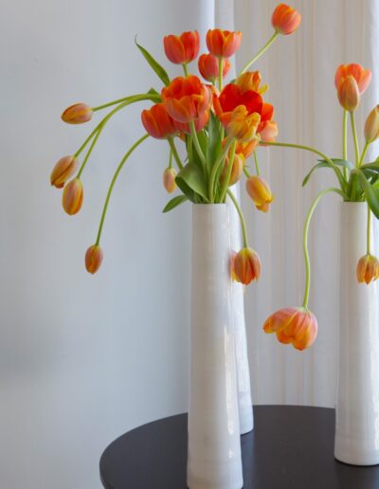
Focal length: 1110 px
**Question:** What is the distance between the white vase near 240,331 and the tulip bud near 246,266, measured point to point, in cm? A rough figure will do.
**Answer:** It's about 28 cm.

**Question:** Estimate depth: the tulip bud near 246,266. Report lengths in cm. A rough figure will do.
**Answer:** Around 169 cm.

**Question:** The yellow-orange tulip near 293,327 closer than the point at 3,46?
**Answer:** Yes

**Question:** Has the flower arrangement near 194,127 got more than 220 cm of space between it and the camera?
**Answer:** No

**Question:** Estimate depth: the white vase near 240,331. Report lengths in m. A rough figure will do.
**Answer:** Looks like 1.94 m.

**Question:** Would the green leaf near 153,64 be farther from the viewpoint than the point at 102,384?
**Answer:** No

